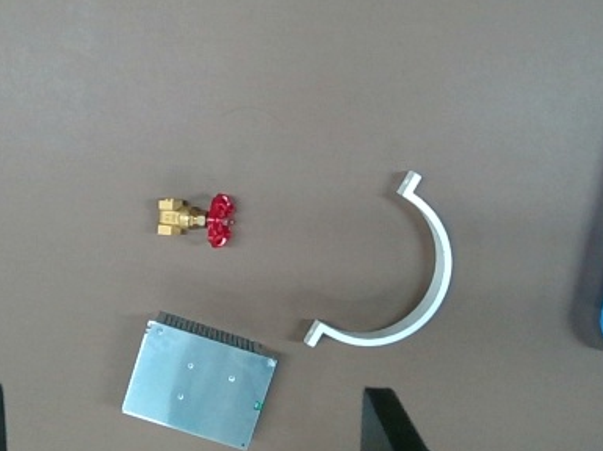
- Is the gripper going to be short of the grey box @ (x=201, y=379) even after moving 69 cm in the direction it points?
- no
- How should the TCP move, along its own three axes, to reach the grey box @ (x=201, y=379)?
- left by 1.0 cm, then down by 15.7 cm, then forward by 41.2 cm
